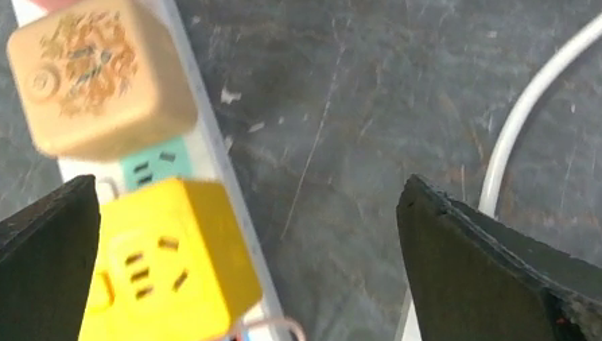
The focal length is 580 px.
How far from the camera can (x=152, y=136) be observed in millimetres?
246

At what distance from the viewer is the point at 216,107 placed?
303mm

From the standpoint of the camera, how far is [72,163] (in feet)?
0.922

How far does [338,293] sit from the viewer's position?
29.2cm

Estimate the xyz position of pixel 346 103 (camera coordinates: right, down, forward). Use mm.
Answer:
(23, -34, 294)

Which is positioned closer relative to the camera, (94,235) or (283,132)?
(94,235)

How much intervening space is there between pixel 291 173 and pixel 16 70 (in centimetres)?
13.8

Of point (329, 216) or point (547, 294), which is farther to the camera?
point (329, 216)

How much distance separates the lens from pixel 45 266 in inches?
4.26

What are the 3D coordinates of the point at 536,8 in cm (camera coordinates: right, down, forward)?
(11.3, -7.8, 28.4)

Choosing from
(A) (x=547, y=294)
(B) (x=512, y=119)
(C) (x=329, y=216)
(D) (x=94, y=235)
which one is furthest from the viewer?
(C) (x=329, y=216)

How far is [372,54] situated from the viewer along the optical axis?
293 millimetres

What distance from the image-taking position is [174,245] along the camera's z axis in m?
0.211

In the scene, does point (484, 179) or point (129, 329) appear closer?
point (129, 329)

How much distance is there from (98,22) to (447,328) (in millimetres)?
173

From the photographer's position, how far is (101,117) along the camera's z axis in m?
0.217

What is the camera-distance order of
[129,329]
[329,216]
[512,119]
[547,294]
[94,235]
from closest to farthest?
[547,294]
[94,235]
[129,329]
[512,119]
[329,216]

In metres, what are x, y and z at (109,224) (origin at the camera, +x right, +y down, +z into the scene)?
(-0.072, 0.020, 0.215)

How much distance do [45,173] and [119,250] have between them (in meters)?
0.129

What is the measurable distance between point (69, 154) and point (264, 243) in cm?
11.1

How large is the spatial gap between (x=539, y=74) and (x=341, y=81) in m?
0.091

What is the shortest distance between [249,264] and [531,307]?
0.188m

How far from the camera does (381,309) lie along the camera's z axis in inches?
11.36
